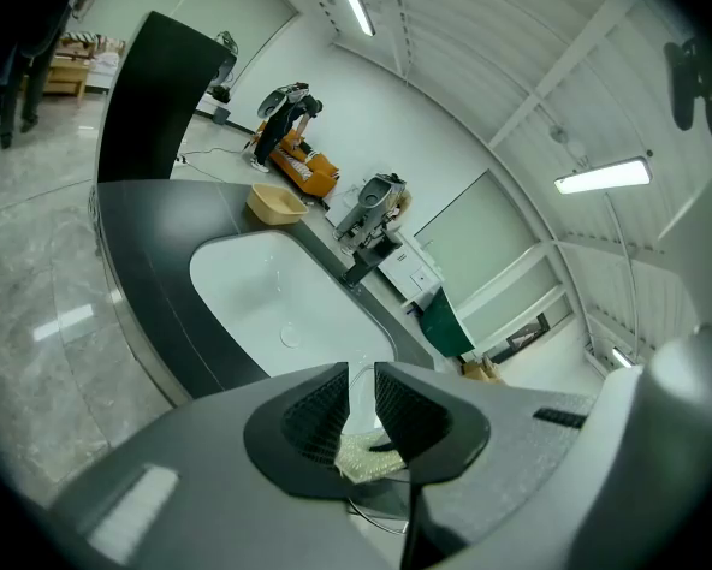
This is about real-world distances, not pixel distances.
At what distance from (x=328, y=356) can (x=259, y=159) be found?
311.6 centimetres

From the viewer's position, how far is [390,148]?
261.5 cm

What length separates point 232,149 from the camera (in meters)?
2.063

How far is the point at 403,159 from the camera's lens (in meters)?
2.634

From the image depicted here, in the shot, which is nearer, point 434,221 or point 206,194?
point 206,194

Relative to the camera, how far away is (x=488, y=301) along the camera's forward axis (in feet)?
9.700

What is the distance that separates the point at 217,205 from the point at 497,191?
3728 mm

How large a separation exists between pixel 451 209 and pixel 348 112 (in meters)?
2.605

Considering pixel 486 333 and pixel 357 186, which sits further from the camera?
pixel 486 333

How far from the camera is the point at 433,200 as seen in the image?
2763 mm

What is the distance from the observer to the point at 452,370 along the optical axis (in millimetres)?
2795

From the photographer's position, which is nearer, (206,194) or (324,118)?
(206,194)

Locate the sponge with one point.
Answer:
[369, 459]

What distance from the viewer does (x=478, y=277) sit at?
2970 millimetres

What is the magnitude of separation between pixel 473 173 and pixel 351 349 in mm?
3456

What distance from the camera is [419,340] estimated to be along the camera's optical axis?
8.592 ft

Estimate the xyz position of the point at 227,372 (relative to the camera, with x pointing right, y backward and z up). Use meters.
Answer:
(-0.148, -0.177, -0.102)

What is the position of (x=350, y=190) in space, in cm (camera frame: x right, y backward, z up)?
(-9.7, -275.5, 154.8)
